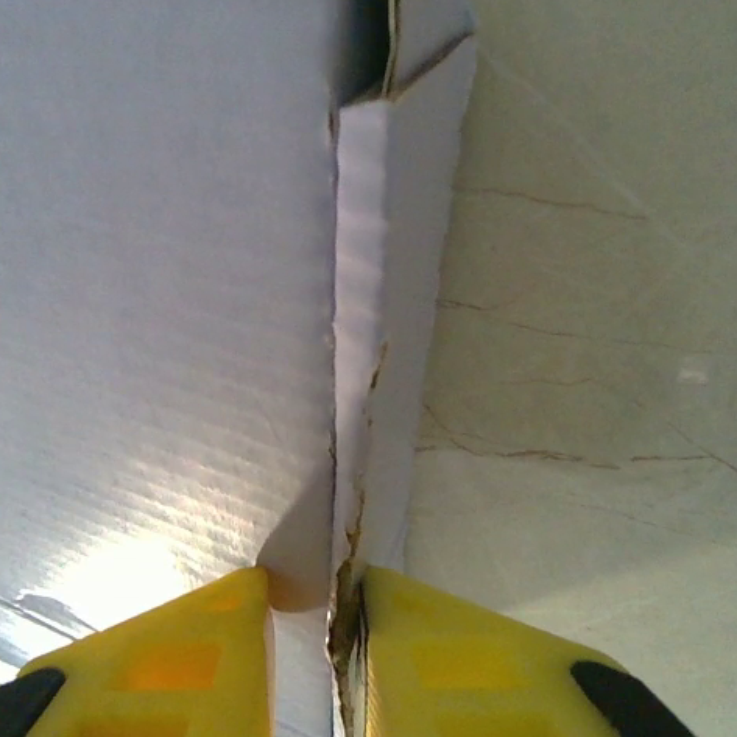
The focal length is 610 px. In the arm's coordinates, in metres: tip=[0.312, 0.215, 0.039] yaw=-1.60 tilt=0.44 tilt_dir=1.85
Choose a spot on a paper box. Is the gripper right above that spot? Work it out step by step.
Paper box: at (131, 232)
Going straight down, the gripper lands at: (343, 548)
Offset right in the picture ≈ -0.048 m
Offset up in the picture ≈ 0.042 m
Picture right, in the arm's axes = (cos(yaw), sin(yaw)) = (cos(-1.60), sin(-1.60)) = (-0.029, -1.000)
Picture up, in the arm's axes = (-sin(yaw), cos(yaw)) = (1.000, -0.029)
Move = offset right * picture right + offset up * picture up = -0.048 * (-0.029, -1.000) + 0.042 * (1.000, -0.029) = (0.043, 0.047) m
Goal = tip + move = (0.312, 0.215) + (0.043, 0.047) = (0.355, 0.262) m
Length of the move = sqrt(0.043^2 + 0.047^2) = 0.064 m
Lined up (within 0.02 m)? 0.064 >= 0.02, so no
